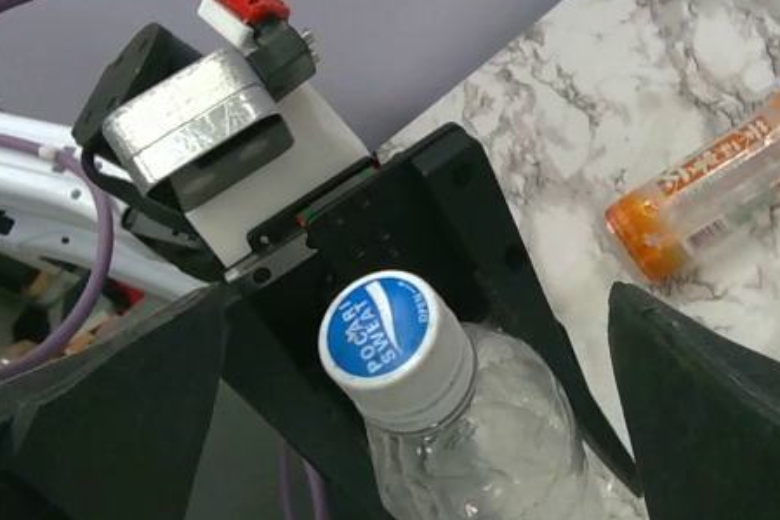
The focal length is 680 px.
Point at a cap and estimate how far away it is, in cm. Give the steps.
Position in the image: (395, 348)
Opposite edges: (344, 289), (450, 413)
Apparent span = √((450 − 344)² + (413 − 289)²) = 163 px
True span ≈ 3.8 cm
Depth = focal length × true span / apparent span = 680 × 3.8 / 163 = 15.9 cm
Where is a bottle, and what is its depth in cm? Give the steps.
Position in the image: (483, 475)
Opposite edges: (378, 479), (564, 398)
Apparent span = √((564 − 378)² + (479 − 398)²) = 203 px
True span ≈ 5.5 cm
Depth = focal length × true span / apparent span = 680 × 5.5 / 203 = 18.4 cm
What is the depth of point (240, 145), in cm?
18.5
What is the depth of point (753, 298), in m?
0.472
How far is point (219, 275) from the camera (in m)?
0.334
